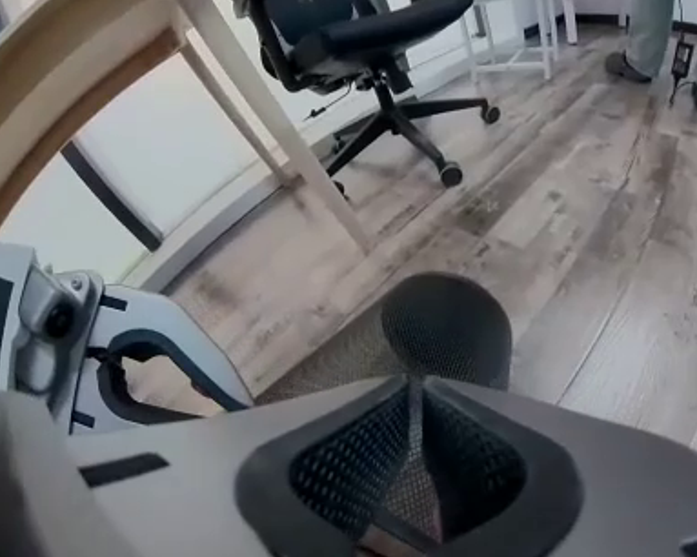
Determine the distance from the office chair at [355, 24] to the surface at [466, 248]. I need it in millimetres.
530
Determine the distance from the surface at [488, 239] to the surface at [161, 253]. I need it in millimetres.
1342
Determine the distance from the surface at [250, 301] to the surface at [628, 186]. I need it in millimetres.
1021
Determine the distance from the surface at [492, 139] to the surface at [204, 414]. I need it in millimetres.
1118
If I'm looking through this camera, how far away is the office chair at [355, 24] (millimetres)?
432
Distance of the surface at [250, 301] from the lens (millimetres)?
795
